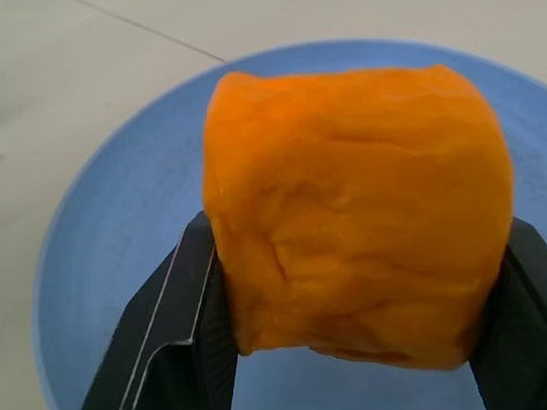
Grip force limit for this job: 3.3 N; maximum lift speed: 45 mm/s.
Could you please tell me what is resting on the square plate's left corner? The plate is round, not square.
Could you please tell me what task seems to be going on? Gripping an item over a plate
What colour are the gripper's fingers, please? The gripper's fingers are black.
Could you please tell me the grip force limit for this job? The grip force limit is 3.3 N.
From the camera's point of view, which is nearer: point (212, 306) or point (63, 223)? point (212, 306)
